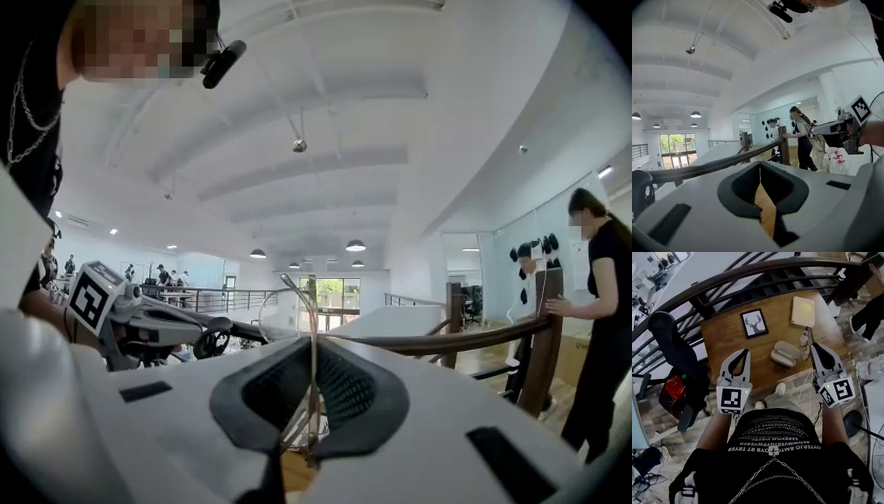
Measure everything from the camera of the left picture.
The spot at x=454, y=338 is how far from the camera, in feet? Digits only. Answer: 1.6
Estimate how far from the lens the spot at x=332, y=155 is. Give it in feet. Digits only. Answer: 9.4
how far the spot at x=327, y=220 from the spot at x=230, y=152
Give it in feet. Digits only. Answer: 11.0
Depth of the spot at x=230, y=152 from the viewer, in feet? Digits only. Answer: 8.6
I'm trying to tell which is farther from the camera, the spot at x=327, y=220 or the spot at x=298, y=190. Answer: spot at x=327, y=220
